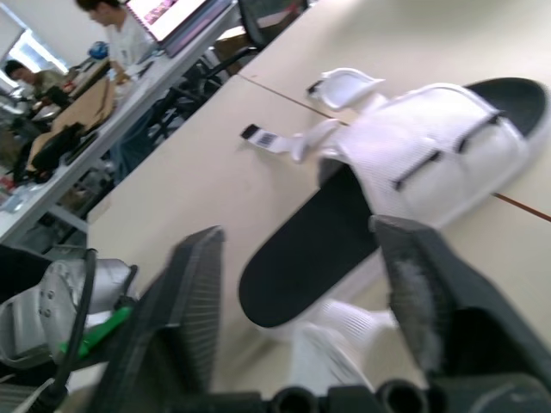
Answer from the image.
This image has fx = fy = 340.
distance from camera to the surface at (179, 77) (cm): 109.1
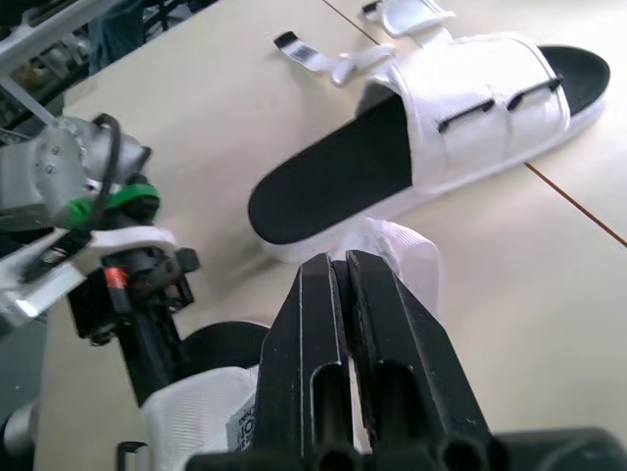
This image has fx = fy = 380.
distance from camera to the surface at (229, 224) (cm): 31.3
